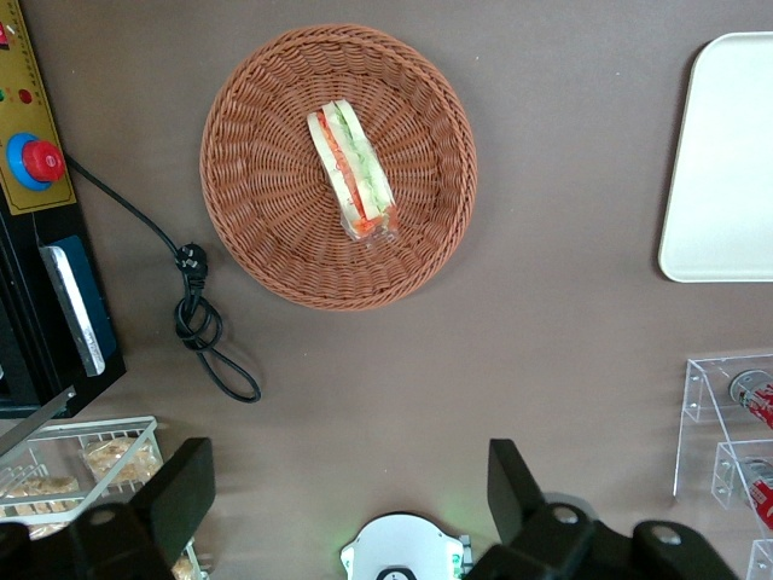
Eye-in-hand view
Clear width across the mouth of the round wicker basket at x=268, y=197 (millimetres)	275
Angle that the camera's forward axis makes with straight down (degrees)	19
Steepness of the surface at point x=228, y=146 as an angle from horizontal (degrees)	62
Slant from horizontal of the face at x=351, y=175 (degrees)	40
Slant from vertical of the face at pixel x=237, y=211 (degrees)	33
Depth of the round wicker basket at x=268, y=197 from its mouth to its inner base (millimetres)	46
